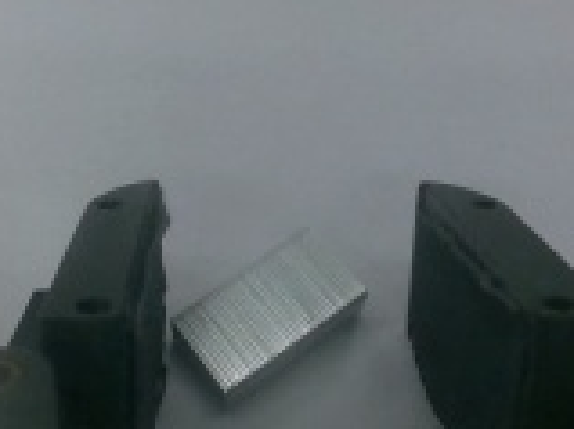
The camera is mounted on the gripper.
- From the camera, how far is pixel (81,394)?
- 68 mm
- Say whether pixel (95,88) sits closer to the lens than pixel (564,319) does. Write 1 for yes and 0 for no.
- 0
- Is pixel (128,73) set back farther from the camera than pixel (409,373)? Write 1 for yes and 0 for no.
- 1
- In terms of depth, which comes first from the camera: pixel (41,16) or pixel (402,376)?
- Pixel (402,376)
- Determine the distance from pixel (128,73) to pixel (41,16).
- 21 mm
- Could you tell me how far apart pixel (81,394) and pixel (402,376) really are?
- 53 mm
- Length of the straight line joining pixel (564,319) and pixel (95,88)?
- 87 mm
